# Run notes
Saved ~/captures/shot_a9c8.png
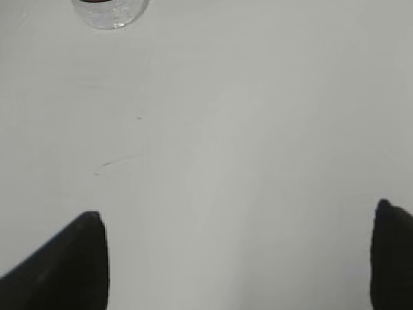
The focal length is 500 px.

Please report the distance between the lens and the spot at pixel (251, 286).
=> 32.2cm.
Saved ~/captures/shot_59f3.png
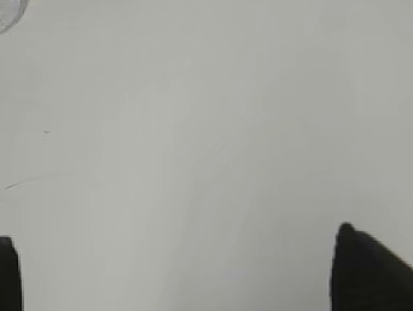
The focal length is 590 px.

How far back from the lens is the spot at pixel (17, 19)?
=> 45.3cm.
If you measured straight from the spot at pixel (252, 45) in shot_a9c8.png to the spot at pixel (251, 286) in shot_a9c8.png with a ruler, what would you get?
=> 21.0cm.
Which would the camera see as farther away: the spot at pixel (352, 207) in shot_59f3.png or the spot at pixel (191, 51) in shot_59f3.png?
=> The spot at pixel (191, 51) in shot_59f3.png.
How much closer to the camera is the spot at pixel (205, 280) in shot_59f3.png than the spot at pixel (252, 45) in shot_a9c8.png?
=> 9.8cm.
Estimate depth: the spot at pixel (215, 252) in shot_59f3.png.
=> 34.6cm.
